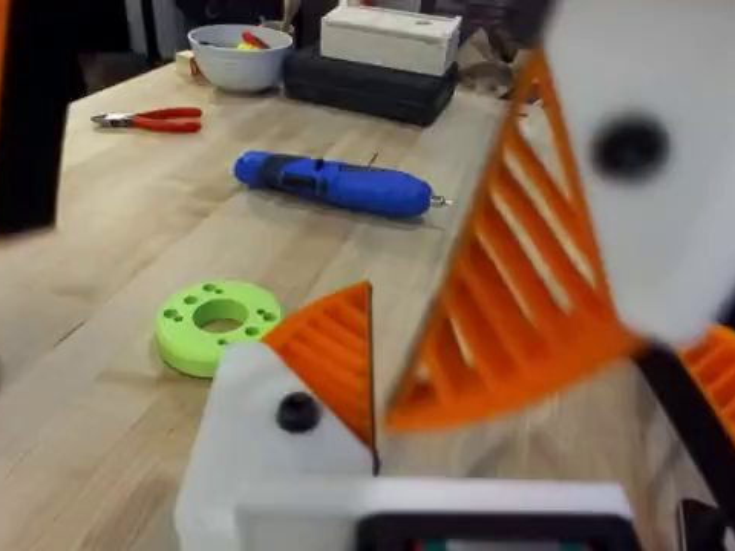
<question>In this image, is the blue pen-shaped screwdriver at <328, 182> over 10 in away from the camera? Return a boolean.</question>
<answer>true</answer>
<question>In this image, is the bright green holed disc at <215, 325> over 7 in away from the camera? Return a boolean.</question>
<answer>true</answer>
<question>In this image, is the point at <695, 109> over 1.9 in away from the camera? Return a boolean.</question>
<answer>true</answer>
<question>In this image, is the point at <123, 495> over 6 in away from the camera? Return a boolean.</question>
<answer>true</answer>
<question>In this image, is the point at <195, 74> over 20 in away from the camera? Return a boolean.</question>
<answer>true</answer>
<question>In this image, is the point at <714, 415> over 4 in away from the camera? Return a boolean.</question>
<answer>true</answer>
